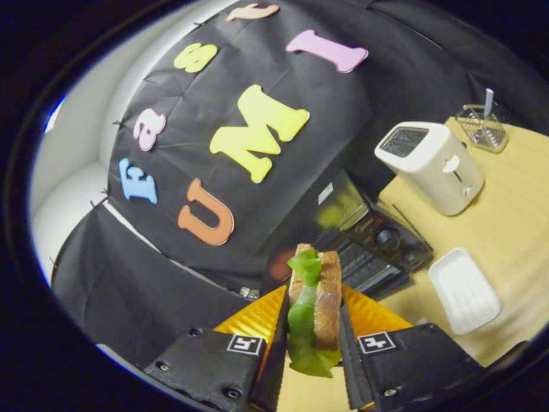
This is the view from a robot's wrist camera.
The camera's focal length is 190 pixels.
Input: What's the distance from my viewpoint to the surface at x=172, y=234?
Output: Approximately 97.1 cm.
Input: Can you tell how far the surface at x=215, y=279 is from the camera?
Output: Approximately 106.7 cm.
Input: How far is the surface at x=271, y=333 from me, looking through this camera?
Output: Approximately 7.6 cm.
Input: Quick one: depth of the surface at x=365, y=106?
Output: Approximately 49.1 cm.
